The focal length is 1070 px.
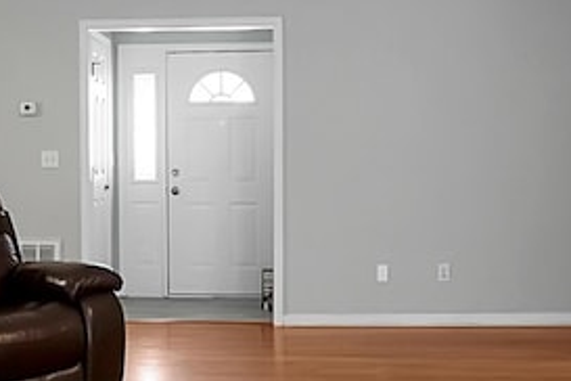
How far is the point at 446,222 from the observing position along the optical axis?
7157 mm

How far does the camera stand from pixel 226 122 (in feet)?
28.3

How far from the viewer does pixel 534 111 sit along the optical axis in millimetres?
7175

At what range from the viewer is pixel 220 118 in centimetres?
863

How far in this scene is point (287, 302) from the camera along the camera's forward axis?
23.4 ft

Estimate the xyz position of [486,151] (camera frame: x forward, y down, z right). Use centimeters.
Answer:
(716, -25, 129)

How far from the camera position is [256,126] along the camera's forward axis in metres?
8.64

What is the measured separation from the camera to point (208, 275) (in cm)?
869

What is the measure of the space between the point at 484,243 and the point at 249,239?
2181mm

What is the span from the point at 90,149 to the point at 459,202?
248cm

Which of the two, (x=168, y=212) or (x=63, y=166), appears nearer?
(x=63, y=166)

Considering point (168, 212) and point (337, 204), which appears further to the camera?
point (168, 212)

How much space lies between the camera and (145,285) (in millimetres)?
8680

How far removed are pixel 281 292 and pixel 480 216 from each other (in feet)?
4.53

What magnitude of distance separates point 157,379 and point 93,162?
2493mm

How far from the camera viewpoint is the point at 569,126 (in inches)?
283

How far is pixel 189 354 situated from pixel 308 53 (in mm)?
2226

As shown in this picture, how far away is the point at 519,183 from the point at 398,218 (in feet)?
2.66

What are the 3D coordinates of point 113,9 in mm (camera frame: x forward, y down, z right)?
(7068, -1209, -1143)

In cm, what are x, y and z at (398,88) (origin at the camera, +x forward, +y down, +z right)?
(713, -66, 73)
